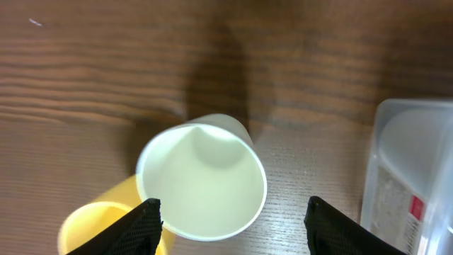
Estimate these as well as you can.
- left/right shift for the pale white cup: Left 2.5 cm.
- the pale white cup forward separation from fingertips along the approach axis: 10.1 cm.
